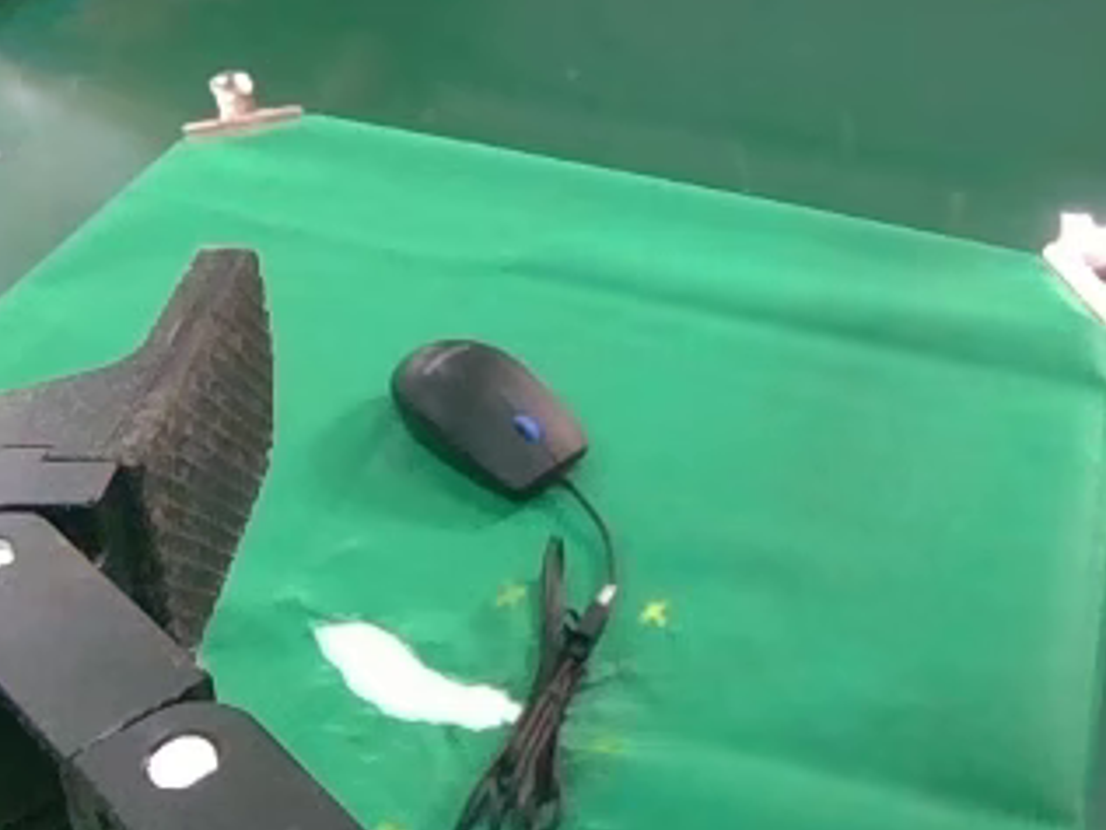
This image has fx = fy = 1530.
- how wide the small glossy black oval mouse is, in centimetres? Just the number.
= 5.9
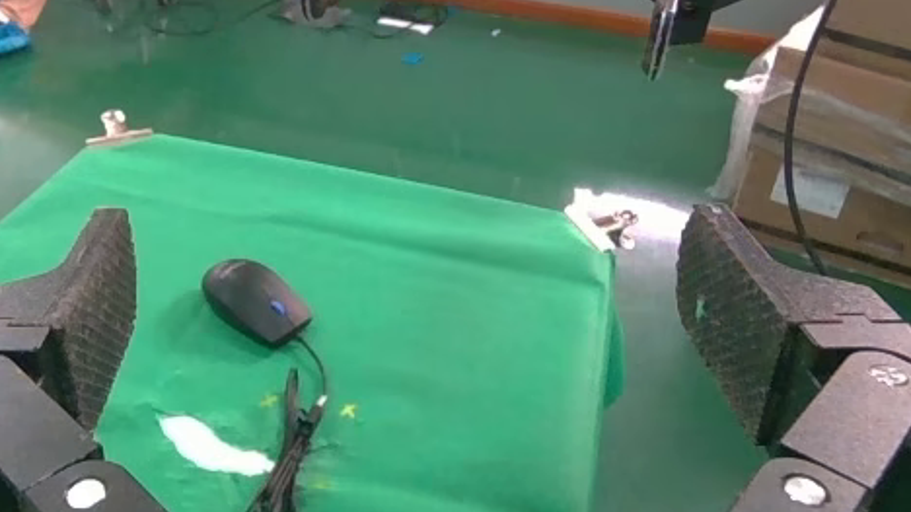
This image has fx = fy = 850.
- how wide the black mouse is, in centimetres? Just the number.
= 5.8
